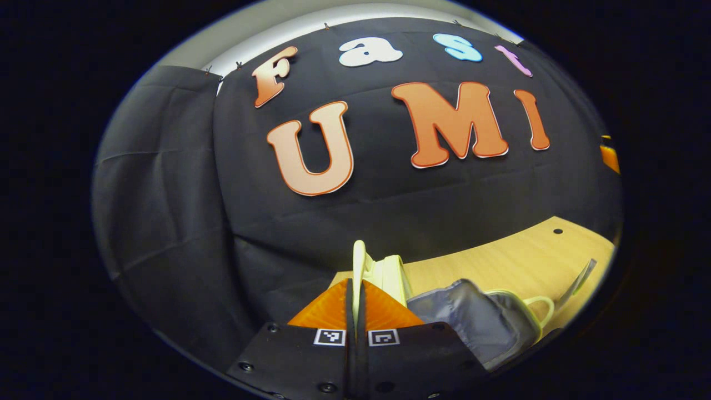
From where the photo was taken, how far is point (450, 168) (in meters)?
0.260

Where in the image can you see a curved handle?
[541,308]

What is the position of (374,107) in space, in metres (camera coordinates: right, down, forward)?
(0.033, -0.176, 0.248)

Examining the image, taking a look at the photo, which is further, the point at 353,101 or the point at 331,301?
the point at 353,101

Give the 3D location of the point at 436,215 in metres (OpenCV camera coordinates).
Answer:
(0.149, 0.024, 0.296)

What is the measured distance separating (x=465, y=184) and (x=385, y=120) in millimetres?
183

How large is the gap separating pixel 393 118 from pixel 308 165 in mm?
175

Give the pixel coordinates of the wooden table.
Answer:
(500, 255)

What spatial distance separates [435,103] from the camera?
0.221m

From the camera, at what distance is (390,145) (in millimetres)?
268

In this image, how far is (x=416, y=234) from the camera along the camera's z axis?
0.316m

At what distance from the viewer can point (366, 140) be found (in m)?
0.272

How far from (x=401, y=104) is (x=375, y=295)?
0.951 feet

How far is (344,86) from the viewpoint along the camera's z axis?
0.242 m

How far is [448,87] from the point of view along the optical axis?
0.204 m

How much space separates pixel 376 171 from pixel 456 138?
15.3cm

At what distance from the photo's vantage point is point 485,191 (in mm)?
262

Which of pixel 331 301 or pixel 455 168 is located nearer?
pixel 331 301
